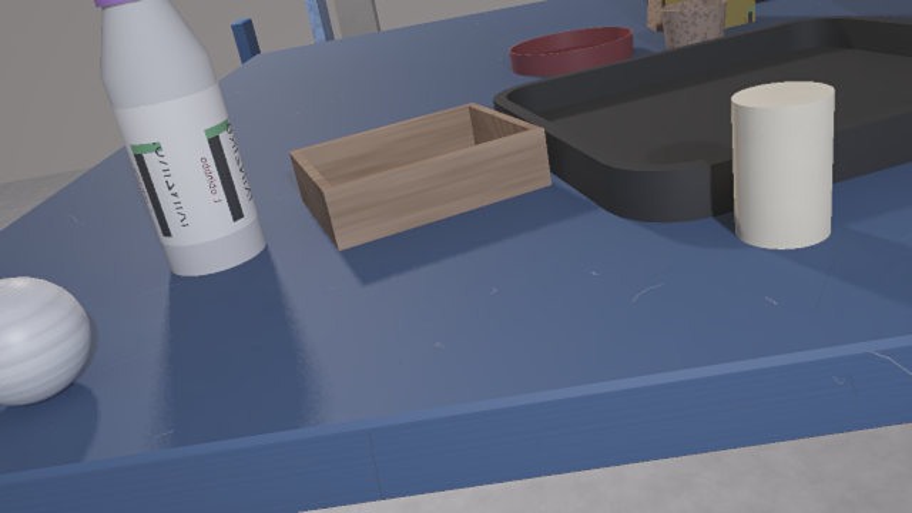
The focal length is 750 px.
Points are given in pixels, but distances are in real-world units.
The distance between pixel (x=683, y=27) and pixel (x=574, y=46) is 5.3 inches.
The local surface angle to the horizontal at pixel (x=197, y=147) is 90°.
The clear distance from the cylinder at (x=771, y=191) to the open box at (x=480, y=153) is 4.0 inches.
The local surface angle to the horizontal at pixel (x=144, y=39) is 69°.
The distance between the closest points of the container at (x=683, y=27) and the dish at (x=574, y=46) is 1.1 inches.
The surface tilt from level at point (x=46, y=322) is 65°.
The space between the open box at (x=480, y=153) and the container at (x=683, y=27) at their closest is 8.7 inches.
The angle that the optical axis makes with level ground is 24°.
